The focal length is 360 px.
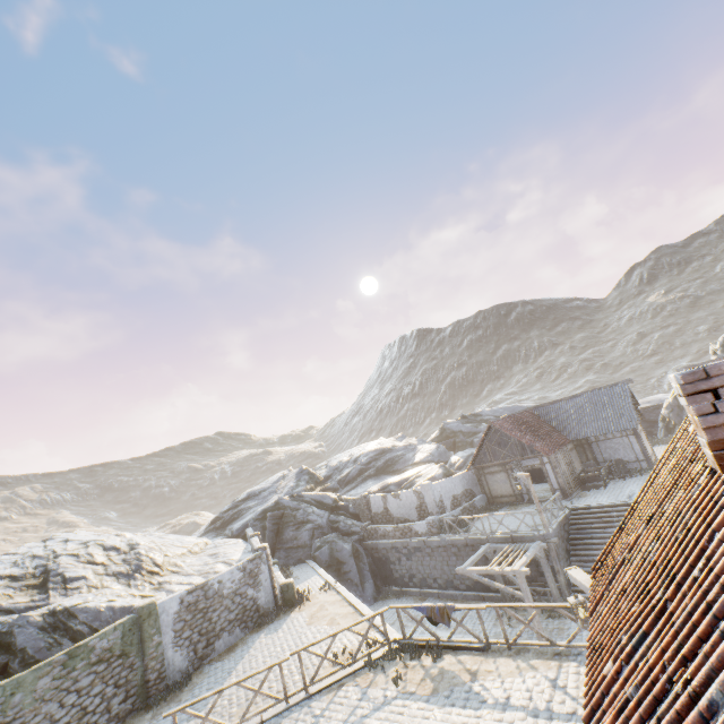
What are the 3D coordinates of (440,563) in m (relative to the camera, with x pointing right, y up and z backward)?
(4.93, -12.66, -22.70)

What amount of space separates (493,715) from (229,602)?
41.6ft

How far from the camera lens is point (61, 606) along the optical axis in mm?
14797

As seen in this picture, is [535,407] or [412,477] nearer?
[535,407]

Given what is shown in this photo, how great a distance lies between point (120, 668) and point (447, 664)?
1150cm

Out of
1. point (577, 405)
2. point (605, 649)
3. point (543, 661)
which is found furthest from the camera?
point (577, 405)

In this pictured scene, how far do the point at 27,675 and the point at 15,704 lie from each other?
2.09ft

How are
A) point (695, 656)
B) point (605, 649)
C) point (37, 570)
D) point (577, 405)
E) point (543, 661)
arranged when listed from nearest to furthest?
point (695, 656) < point (605, 649) < point (543, 661) < point (37, 570) < point (577, 405)

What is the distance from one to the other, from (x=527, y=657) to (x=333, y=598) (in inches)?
421

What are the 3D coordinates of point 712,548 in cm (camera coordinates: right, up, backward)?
(335, -178, -347)

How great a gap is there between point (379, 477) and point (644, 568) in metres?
34.0

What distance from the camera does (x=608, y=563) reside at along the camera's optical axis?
6.46 m

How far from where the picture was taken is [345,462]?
4197 centimetres

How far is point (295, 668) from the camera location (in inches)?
500

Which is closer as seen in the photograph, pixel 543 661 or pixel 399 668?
pixel 543 661

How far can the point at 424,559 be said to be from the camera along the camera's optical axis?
23.5 m

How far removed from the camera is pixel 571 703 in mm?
8062

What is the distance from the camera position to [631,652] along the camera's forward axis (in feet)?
12.8

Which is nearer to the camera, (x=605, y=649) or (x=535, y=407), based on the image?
(x=605, y=649)

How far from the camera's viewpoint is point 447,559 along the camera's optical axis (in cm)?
2242

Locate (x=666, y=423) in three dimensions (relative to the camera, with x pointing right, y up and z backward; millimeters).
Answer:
(27055, -5471, -32125)

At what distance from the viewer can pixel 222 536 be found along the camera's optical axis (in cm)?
3145

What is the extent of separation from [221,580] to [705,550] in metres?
18.4
